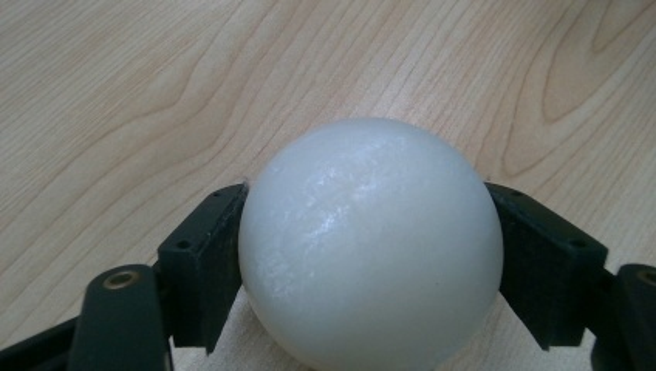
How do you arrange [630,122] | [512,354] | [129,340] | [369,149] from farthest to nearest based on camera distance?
[630,122]
[512,354]
[369,149]
[129,340]

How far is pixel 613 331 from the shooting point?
62mm

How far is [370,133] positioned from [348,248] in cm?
2.7

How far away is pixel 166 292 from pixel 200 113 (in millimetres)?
82

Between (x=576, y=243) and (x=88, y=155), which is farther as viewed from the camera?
(x=88, y=155)

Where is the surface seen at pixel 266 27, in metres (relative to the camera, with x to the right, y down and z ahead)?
(-0.026, -0.067, 0.140)

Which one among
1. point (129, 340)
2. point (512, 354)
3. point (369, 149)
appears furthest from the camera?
point (512, 354)

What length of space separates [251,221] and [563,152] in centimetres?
11.2

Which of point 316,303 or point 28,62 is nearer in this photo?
point 316,303

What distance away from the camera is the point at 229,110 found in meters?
0.13

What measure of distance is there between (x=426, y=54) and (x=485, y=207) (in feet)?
0.27

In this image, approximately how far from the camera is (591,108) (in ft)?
0.41

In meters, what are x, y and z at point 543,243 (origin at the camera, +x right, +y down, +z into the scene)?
(0.046, 0.012, 0.071)

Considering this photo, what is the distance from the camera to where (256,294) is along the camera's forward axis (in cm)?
7.0

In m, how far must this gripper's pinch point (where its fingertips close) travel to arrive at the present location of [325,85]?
0.05

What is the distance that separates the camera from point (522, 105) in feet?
0.41

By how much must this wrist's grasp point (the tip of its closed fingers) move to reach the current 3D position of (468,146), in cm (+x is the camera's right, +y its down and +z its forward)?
(4.1, -2.2, 0.7)

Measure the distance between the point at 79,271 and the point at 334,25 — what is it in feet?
0.43

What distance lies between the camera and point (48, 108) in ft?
0.43

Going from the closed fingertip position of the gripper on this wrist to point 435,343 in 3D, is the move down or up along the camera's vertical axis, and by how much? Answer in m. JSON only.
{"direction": "down", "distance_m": 0.024}

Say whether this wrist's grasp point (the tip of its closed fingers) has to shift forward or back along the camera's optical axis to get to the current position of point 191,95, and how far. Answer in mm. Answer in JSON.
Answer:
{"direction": "forward", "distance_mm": 18}

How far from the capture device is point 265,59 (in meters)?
0.14

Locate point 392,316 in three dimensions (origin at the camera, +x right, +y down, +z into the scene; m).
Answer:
(0.012, 0.025, 0.064)

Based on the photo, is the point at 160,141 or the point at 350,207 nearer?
the point at 350,207

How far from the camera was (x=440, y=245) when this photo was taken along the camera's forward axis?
0.222ft

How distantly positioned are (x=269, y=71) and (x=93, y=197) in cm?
8.0

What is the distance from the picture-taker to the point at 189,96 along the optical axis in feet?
0.43
